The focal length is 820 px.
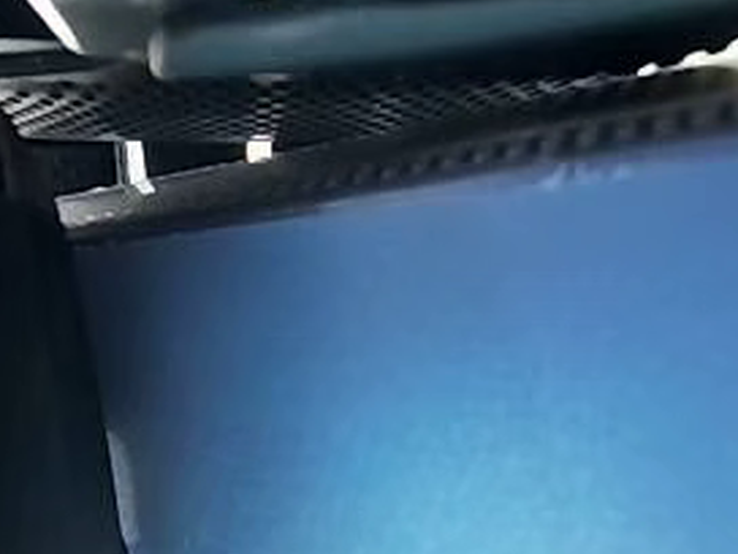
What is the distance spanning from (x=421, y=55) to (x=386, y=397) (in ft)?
0.10

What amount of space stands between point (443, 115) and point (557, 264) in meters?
0.02

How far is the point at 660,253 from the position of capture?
0.221ft

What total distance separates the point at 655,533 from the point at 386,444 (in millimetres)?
26

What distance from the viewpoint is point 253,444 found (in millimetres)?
80

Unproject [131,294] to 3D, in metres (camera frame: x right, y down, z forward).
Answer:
(-0.023, 0.002, 0.076)

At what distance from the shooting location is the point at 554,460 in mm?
78

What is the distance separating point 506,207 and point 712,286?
17mm

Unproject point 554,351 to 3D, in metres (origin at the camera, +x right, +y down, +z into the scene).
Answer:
(0.016, 0.007, 0.073)

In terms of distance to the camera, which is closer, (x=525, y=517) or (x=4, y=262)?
(x=4, y=262)

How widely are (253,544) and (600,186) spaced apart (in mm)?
51

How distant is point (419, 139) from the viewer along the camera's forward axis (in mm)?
74

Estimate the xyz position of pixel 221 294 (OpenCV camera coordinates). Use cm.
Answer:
(-1.4, 0.2, 7.5)

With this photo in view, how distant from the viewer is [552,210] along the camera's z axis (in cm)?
6.7

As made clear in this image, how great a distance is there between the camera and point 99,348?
76 mm

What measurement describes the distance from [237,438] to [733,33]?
0.184 feet

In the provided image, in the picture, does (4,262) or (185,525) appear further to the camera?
(185,525)

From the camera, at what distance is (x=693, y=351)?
0.07m

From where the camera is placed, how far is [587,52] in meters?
0.07

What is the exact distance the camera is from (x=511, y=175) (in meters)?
0.07
